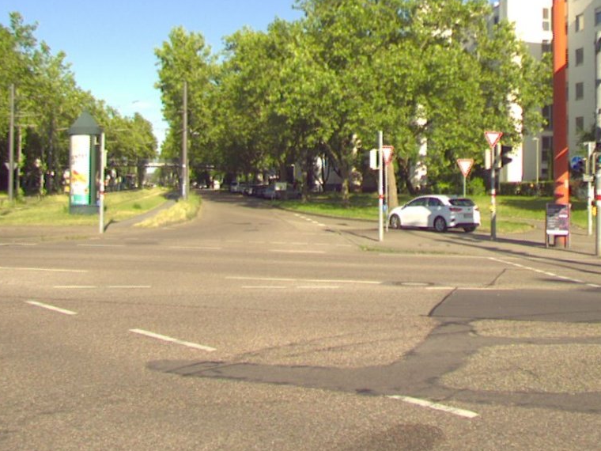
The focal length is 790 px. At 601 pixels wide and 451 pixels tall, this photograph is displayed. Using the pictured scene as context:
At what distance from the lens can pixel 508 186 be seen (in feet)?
220

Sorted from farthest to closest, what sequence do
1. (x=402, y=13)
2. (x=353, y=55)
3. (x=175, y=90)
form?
1. (x=175, y=90)
2. (x=353, y=55)
3. (x=402, y=13)

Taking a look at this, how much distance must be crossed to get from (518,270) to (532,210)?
34.4 m

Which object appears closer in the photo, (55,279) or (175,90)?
(55,279)

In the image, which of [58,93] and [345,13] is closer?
[345,13]

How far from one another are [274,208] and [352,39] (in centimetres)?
2306

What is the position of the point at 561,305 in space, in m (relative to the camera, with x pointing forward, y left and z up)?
(11.04, -3.65, -1.07)

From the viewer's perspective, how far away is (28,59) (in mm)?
58127

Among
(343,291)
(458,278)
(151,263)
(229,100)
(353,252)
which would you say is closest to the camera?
(343,291)

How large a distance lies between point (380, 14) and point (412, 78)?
5.59m

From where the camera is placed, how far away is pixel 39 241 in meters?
29.7

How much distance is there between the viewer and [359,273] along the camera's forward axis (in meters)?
17.2

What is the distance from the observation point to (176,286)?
14.5m

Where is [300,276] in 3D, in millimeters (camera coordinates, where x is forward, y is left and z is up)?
(16471, -21, -1012)

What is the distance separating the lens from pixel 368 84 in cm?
4262

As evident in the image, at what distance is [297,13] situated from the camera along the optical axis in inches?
2105

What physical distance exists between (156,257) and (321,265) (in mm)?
5365

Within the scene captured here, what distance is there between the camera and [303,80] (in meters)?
45.0

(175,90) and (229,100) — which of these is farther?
(229,100)

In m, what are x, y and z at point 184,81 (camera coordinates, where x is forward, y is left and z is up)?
(58.29, 8.58, 10.47)

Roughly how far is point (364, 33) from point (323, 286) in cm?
3235

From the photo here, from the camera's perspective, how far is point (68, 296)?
12.6 metres

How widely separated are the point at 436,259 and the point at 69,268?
31.4 ft
